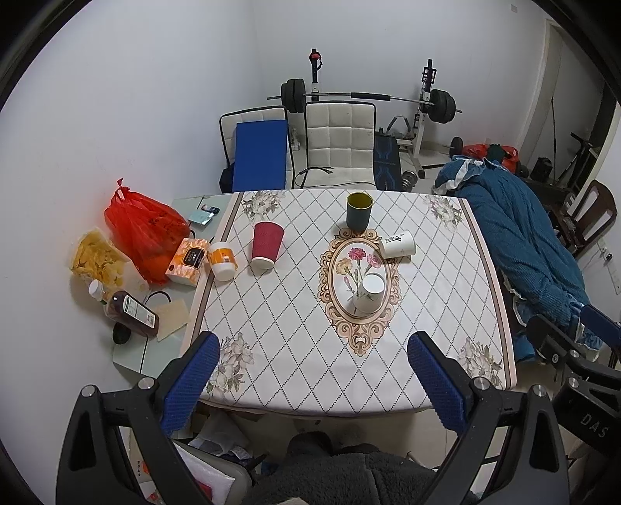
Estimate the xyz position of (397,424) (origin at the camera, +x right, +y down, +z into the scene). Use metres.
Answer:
(0.450, 0.841, 0.990)

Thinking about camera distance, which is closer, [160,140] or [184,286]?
[184,286]

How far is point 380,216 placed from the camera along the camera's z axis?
2.493 feet

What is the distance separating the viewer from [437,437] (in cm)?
90.5

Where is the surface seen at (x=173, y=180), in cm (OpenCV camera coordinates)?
(-61.3, -37.0, 88.0)

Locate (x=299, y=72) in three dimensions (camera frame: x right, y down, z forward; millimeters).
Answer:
(-121, -1831, 1734)

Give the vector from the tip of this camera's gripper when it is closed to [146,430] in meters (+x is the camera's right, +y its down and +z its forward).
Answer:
(-0.053, 0.019, -0.082)

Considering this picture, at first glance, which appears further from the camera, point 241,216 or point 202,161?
point 202,161

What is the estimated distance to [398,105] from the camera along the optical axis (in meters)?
1.931

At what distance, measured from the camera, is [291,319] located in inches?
23.14

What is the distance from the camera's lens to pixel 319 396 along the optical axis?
479 mm

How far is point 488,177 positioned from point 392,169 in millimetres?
832

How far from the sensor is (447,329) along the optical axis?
0.535m

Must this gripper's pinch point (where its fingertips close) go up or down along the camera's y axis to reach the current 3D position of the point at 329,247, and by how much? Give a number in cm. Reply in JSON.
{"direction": "up", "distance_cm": 8.3}

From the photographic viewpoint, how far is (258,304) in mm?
616

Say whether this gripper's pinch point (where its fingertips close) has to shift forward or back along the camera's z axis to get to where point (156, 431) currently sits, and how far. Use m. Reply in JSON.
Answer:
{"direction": "back", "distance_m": 0.081}

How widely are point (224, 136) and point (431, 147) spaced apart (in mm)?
2295

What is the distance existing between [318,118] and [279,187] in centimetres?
47.6

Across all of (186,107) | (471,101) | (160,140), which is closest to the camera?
(160,140)

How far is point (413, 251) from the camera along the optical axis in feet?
2.042

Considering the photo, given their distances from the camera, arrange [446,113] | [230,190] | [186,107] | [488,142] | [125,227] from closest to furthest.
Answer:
[125,227]
[186,107]
[230,190]
[446,113]
[488,142]

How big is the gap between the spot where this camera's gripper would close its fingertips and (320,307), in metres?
0.478

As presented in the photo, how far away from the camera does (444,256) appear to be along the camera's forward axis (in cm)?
65.9

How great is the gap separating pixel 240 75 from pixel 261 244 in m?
1.525

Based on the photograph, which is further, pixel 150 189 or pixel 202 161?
pixel 202 161

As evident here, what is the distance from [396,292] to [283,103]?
1885 mm

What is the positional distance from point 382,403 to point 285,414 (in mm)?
231
